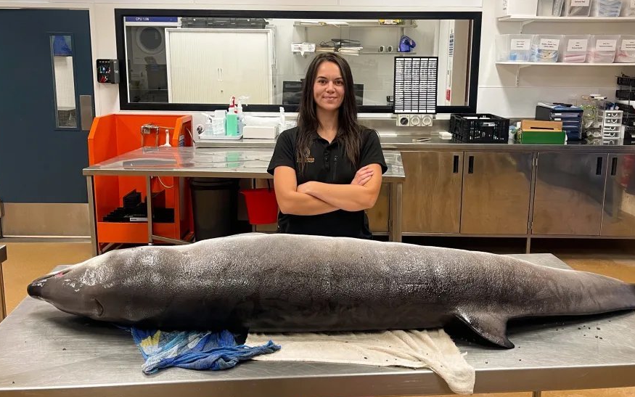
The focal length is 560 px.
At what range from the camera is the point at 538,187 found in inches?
177

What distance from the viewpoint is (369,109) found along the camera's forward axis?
16.6 ft

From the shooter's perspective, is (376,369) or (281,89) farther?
(281,89)

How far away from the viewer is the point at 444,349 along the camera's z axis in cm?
145

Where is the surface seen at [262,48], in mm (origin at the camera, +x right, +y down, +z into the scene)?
(-493, -1344, 4954)

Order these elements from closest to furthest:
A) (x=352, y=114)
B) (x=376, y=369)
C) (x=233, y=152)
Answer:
(x=376, y=369) < (x=352, y=114) < (x=233, y=152)

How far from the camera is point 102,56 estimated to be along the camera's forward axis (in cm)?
488

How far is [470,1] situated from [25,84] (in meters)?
3.96

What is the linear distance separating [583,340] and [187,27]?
4.29 meters

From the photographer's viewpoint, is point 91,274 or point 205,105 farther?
point 205,105

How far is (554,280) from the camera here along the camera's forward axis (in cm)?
162

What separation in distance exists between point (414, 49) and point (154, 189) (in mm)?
2661

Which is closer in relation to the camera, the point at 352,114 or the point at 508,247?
the point at 352,114

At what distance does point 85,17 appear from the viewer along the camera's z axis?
15.7ft

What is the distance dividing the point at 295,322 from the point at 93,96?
4.16m

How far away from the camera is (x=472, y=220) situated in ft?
15.0

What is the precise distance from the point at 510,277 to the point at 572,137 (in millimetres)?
3550

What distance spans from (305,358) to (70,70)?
14.4 feet

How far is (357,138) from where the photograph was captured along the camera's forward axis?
226 centimetres

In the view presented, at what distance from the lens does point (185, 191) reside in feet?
16.1

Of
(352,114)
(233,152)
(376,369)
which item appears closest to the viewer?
(376,369)

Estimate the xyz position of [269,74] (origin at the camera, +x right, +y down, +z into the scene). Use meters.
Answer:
(-0.43, -1.12, 5.01)

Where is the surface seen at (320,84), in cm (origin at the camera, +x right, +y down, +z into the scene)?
(1, -44, 217)
